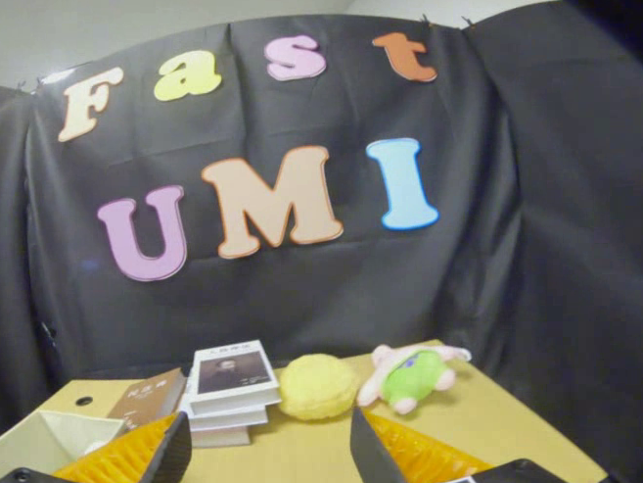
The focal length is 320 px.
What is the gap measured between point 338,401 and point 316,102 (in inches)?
36.20

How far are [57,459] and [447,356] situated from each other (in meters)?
0.760

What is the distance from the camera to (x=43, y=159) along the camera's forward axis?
0.813 metres

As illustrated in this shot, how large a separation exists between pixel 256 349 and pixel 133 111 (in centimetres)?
94.6

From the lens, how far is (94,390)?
0.615 metres

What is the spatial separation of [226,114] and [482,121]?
0.829 metres

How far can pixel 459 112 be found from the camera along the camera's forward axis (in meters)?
0.951

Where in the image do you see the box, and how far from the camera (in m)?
(45, 449), 0.249 m

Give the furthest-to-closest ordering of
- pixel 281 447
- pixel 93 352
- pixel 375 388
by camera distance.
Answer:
pixel 93 352 → pixel 375 388 → pixel 281 447

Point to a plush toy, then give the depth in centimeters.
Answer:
(413, 375), 52.7 centimeters

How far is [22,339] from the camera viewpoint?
2.145 feet

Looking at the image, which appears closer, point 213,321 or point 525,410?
point 525,410

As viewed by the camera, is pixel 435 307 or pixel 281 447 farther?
pixel 435 307

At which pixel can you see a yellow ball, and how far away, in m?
(318, 386), 0.524 m

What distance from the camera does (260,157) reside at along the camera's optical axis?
0.901 meters

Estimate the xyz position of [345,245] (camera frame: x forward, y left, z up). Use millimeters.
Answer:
(924, -71, -11)

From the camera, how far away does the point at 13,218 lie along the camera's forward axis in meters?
0.717

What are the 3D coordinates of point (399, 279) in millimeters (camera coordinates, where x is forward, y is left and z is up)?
(920, -232, -121)

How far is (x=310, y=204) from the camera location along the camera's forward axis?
35.94 inches

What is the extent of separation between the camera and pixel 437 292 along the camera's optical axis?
0.915m
